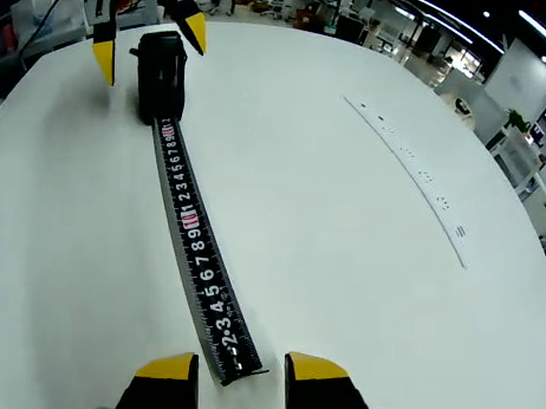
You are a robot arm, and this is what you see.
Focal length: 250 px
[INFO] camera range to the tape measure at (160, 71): 0.185 m.
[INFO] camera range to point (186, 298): 0.135 m.
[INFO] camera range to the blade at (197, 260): 0.140 m.
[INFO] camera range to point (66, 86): 0.247 m.
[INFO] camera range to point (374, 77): 0.496 m.
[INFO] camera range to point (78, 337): 0.099 m.
